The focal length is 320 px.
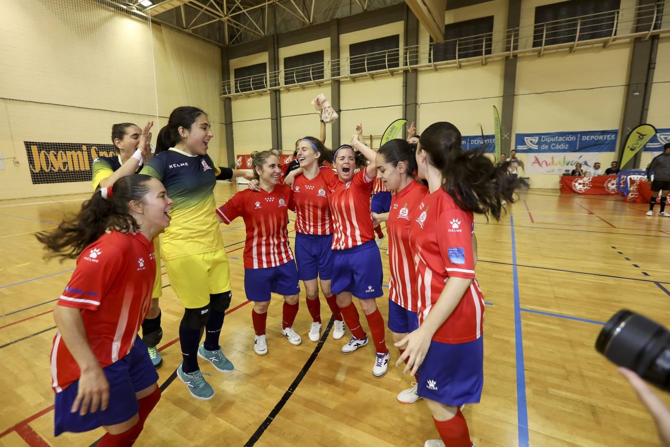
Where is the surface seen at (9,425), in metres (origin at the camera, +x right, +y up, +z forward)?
(-2.28, -1.41, 2.26)

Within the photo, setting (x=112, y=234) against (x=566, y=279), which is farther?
(x=566, y=279)

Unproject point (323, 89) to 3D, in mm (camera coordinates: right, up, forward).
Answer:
(-678, 8147, 19547)

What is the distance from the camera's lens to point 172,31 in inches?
773

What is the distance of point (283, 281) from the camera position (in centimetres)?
305

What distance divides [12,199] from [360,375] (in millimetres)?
18002

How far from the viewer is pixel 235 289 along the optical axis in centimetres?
467

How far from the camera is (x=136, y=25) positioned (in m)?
16.8

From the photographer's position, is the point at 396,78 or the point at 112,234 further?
the point at 396,78

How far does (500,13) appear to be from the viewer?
15.0m

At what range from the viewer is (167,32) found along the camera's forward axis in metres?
19.3

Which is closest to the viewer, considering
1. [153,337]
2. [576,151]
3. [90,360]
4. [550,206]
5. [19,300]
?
[90,360]

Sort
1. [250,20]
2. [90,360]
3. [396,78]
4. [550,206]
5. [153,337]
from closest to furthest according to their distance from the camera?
[90,360] < [153,337] < [550,206] < [396,78] < [250,20]

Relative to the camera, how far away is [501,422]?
2215 mm

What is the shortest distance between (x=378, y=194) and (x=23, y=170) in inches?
662

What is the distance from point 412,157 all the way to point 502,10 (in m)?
17.4

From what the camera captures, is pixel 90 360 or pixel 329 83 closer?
pixel 90 360

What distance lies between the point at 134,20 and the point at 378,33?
12780 millimetres

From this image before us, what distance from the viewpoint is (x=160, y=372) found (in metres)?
2.87

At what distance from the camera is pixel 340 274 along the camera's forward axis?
2.85 metres

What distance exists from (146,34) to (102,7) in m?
2.40

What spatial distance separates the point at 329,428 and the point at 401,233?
141 cm

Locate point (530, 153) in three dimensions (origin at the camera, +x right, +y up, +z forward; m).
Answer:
(9.28, 3.31, 15.31)
